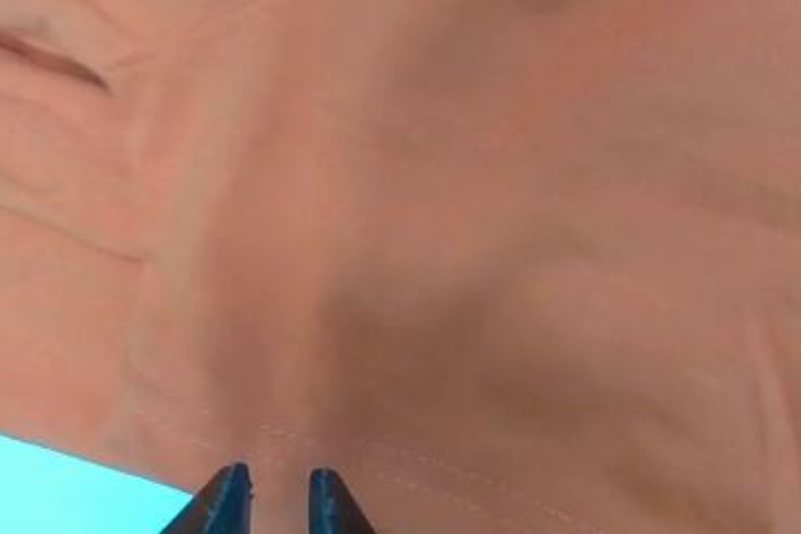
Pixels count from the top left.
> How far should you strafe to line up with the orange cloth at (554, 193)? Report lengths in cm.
5.2 cm to the right
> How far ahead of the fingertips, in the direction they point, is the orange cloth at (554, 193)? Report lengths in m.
0.052 m
